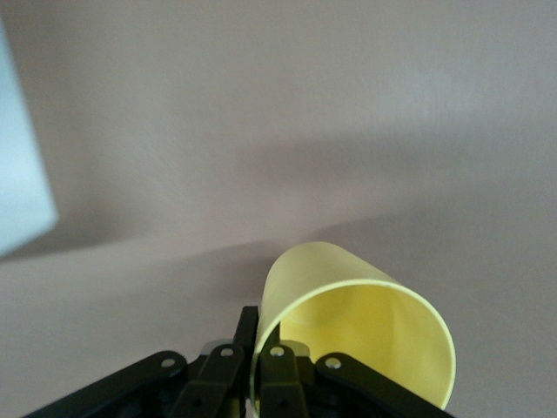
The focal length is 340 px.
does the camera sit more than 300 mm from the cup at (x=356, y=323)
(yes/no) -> No.
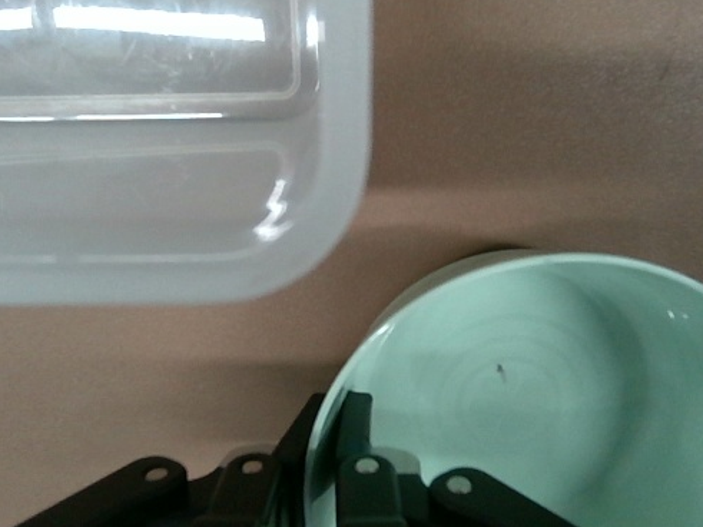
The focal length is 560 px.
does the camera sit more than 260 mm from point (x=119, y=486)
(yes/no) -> No.
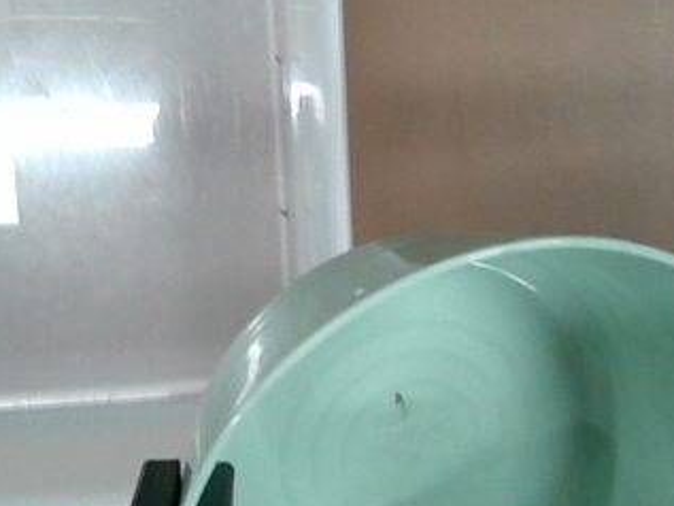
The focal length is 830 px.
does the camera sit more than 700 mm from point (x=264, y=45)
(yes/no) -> No.
